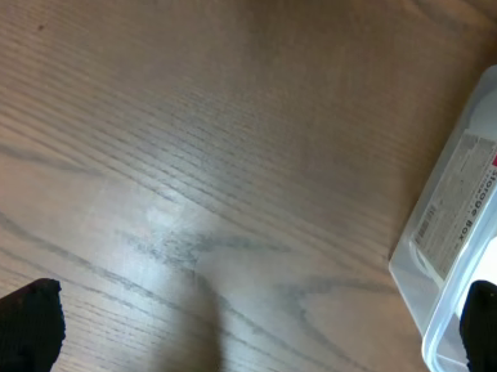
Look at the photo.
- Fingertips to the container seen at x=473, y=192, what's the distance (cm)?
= 17.3
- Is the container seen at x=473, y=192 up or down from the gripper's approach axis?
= down
